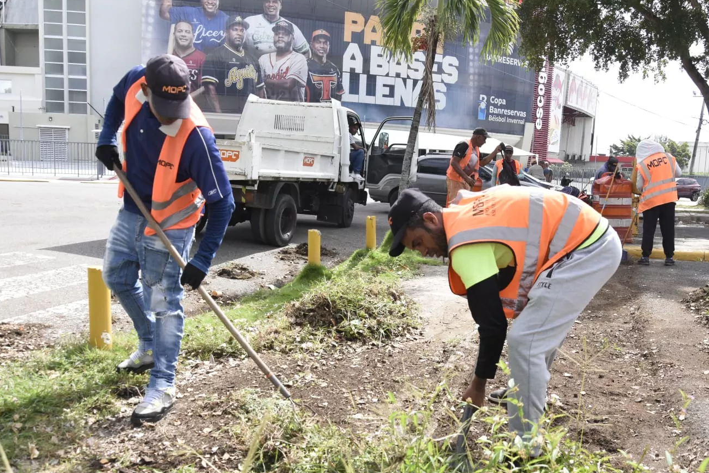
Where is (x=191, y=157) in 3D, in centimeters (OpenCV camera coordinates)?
(-86, -42, 347)

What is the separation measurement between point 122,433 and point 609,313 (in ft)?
15.3

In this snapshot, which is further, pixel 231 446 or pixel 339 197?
pixel 339 197

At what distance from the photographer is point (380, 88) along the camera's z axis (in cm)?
4567

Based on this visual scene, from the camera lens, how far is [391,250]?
280 cm

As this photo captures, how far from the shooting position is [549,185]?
18.1 metres

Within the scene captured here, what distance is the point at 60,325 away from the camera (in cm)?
539

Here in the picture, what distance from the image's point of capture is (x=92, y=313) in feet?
14.6

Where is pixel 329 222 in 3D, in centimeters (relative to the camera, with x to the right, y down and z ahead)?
(-52, -29, 1337)

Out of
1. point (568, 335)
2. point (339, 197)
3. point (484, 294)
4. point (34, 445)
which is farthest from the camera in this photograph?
point (339, 197)

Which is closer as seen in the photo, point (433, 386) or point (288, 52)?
point (433, 386)

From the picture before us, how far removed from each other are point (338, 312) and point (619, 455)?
8.51 ft

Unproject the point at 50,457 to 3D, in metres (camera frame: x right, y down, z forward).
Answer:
(-1.46, 1.06, 3.14)

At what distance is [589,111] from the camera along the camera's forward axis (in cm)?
6907

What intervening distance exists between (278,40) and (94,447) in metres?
42.0

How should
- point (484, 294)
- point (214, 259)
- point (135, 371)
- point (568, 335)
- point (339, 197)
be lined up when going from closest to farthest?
1. point (484, 294)
2. point (135, 371)
3. point (568, 335)
4. point (214, 259)
5. point (339, 197)

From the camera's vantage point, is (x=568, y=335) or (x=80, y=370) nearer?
(x=80, y=370)

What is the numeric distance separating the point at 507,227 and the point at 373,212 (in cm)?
1492

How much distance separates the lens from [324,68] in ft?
145

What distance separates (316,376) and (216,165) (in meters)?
1.61

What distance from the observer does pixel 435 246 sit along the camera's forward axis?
8.95 feet

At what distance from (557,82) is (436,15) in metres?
50.5

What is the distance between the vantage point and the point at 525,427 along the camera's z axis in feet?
9.01
